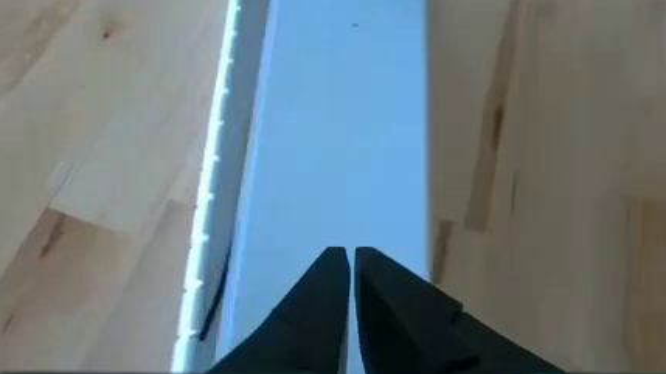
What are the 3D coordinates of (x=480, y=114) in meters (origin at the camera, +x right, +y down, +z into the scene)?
(0.073, -0.036, 0.255)

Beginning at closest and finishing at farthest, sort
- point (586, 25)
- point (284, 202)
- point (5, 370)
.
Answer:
point (284, 202)
point (5, 370)
point (586, 25)

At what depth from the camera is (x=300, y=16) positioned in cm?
15.4

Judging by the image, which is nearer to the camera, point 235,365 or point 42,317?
point 235,365

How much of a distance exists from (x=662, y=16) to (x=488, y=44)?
5.01 inches

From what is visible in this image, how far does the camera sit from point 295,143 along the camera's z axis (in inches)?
5.31

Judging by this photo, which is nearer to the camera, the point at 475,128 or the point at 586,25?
the point at 475,128

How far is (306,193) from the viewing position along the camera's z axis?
0.424ft

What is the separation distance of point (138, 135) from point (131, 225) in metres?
0.043

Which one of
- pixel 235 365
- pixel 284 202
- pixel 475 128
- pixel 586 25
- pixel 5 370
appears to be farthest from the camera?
pixel 586 25

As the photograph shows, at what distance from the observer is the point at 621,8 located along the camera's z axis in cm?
31.8

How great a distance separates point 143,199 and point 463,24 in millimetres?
198

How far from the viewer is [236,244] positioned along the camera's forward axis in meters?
0.121

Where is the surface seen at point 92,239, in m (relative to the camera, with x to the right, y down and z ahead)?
(-0.093, 0.020, 0.189)

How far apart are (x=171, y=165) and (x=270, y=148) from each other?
0.094m

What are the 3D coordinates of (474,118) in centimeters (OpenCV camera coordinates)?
(6.9, -3.4, 25.3)

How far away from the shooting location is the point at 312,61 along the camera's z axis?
0.484ft

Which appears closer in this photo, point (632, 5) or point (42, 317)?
point (42, 317)

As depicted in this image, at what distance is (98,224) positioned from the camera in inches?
7.57

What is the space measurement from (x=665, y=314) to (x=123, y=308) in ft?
0.719

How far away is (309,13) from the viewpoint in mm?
155

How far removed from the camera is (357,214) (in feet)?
0.426

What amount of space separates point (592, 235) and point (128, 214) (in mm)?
201
